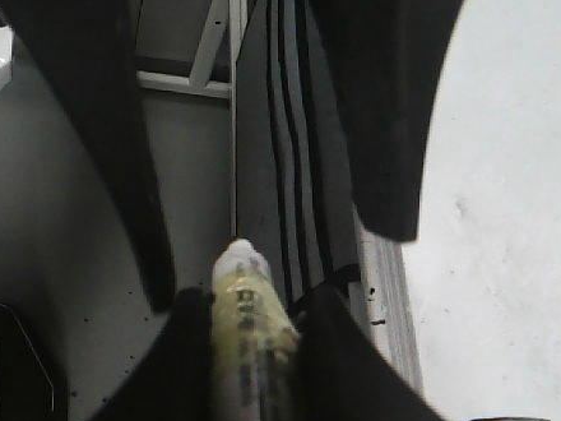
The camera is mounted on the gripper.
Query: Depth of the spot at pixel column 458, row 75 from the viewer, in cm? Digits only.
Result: 31.6
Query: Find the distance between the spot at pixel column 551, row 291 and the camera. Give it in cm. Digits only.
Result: 26.0
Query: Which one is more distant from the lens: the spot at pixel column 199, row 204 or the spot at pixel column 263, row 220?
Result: spot at pixel column 199, row 204
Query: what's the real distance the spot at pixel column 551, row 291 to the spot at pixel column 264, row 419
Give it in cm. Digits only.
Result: 21.6
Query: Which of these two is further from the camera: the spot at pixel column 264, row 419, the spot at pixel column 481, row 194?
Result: spot at pixel column 481, row 194
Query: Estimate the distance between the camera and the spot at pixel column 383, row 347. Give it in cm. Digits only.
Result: 27.9
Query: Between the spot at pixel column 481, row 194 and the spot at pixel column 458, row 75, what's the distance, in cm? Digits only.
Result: 6.7
